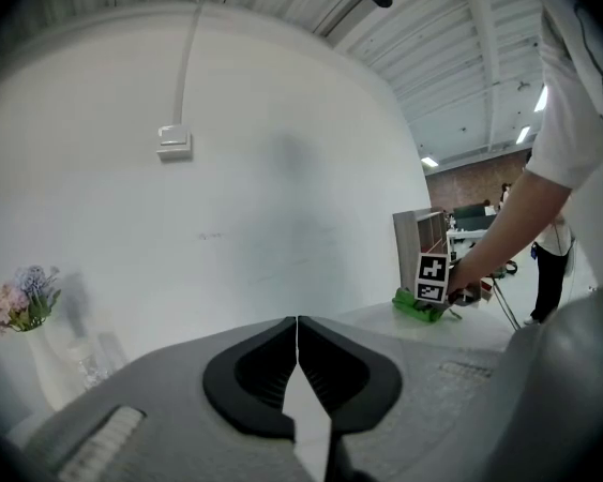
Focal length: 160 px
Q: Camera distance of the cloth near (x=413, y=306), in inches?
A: About 15.5 in
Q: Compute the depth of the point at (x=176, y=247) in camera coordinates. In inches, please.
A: About 13.5 in
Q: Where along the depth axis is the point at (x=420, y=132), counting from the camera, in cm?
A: About 247.1 cm
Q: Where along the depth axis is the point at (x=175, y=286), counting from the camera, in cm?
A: About 33.5 cm
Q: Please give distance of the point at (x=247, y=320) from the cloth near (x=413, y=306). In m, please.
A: About 0.477 m
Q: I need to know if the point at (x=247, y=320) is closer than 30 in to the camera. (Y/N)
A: Y
